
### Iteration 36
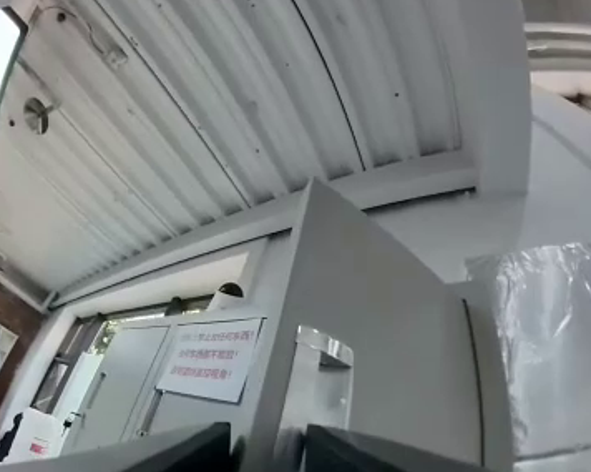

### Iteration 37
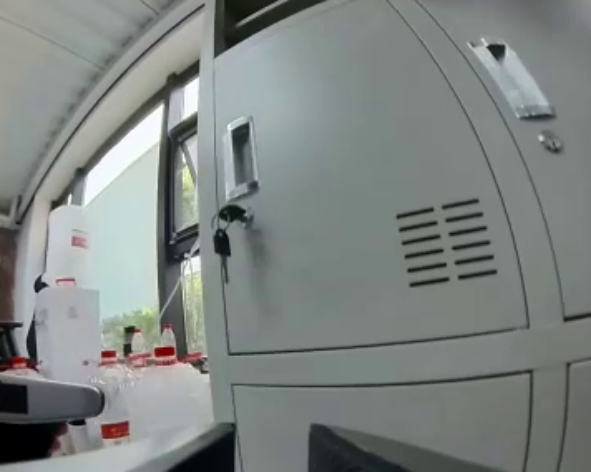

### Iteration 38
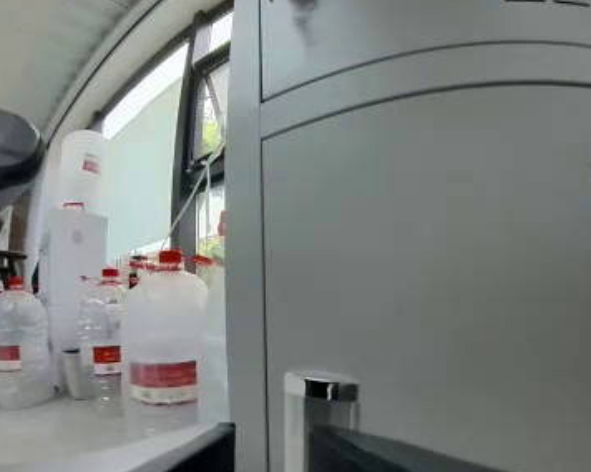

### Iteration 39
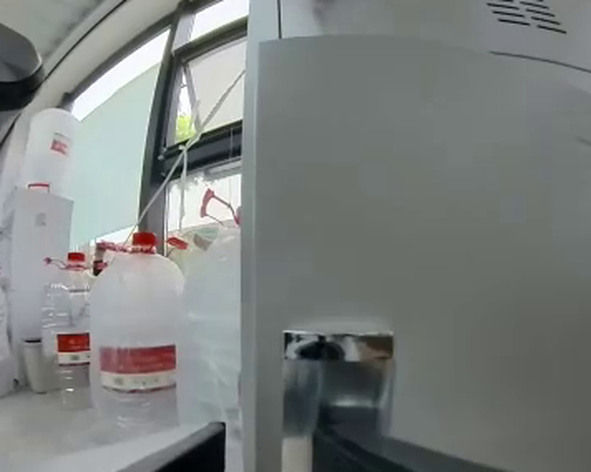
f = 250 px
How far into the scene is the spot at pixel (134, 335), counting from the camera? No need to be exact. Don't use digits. forty-two centimetres
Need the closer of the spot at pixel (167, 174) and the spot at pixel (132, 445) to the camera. the spot at pixel (132, 445)
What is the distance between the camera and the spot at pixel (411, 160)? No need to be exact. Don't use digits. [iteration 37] twenty-one centimetres
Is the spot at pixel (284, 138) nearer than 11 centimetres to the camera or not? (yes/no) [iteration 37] no
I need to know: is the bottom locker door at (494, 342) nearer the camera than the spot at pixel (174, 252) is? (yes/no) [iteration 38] yes
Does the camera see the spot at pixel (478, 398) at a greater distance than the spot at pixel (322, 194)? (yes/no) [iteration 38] no
